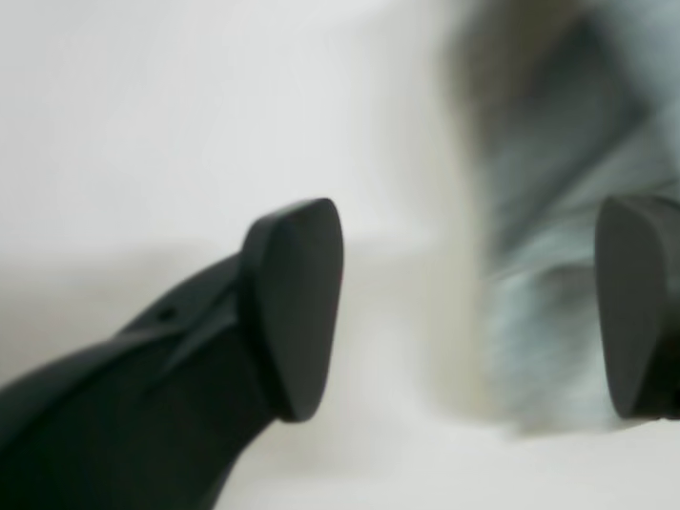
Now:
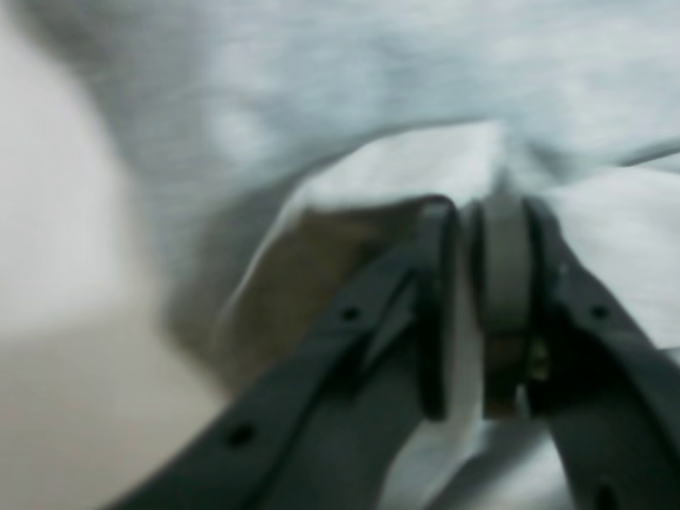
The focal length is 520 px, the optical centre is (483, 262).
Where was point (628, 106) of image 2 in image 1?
out of view
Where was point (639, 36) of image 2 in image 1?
out of view
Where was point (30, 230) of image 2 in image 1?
out of view
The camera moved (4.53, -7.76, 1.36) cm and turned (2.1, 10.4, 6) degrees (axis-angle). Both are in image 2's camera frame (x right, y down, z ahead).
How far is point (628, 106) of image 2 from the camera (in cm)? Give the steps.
Same point in image 1: out of view, so can't triangulate
Depth ~ 14.3 cm
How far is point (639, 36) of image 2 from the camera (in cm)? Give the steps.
Same point in image 1: out of view, so can't triangulate
Depth ~ 14.3 cm
